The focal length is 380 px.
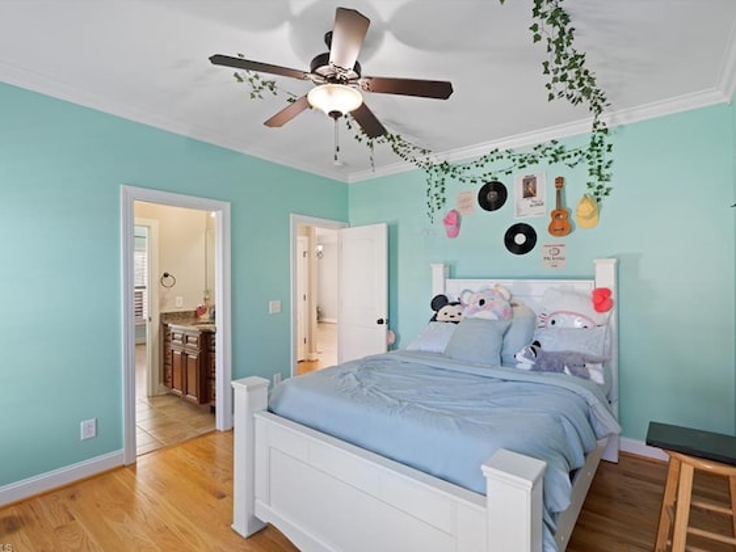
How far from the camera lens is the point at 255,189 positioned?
377 centimetres

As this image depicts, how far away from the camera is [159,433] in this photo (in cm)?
343

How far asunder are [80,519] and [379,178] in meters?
3.87

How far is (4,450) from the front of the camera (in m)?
2.38

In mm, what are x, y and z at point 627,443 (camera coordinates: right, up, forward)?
(2047, -1321, 2935)

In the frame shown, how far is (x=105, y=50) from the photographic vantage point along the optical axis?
86.0 inches

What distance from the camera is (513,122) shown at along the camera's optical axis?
3.12 m

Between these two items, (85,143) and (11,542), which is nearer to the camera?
(11,542)

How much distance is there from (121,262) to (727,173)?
4358 millimetres

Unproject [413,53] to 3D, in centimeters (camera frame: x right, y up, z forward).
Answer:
(26, 127, 216)

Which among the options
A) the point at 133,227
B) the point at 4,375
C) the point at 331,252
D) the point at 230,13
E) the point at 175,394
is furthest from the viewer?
the point at 331,252

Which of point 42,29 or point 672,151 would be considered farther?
point 672,151

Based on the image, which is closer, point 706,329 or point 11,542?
point 11,542

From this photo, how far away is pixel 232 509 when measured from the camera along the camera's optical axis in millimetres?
2297

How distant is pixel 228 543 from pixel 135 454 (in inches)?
54.5

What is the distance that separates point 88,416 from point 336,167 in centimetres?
324

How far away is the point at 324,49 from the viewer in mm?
2151

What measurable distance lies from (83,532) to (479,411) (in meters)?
2.25

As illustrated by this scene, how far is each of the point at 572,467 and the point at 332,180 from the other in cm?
382

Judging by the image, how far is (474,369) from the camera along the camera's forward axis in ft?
7.86

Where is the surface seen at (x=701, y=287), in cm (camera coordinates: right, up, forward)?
(239, -8, 266)

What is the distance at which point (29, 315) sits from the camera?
2.46 meters

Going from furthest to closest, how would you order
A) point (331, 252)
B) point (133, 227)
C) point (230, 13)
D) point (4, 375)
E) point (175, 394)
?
point (331, 252) → point (175, 394) → point (133, 227) → point (4, 375) → point (230, 13)
